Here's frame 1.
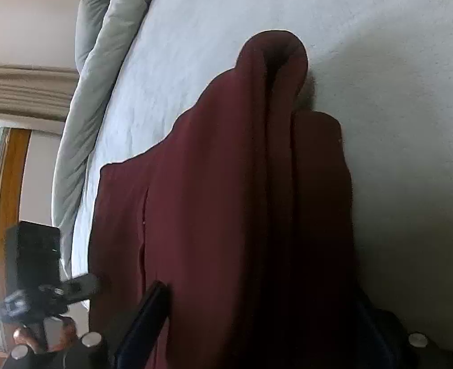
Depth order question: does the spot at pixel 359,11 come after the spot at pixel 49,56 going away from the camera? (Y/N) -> N
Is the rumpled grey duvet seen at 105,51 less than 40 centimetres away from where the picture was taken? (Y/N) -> N
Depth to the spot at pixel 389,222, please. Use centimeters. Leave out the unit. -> 10.3
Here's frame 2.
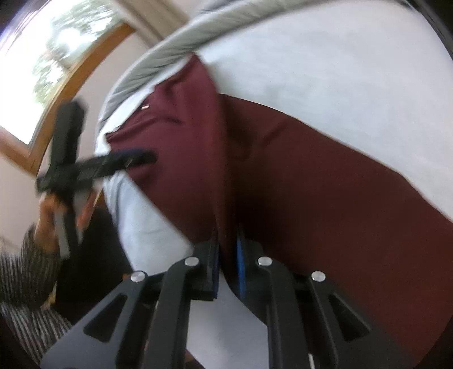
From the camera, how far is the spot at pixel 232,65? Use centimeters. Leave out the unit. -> 33.2
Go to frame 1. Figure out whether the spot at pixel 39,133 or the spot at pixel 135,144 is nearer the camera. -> spot at pixel 135,144
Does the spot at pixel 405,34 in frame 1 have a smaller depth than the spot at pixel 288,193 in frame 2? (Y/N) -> Y
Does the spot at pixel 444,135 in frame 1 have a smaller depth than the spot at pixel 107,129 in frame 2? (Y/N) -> Y
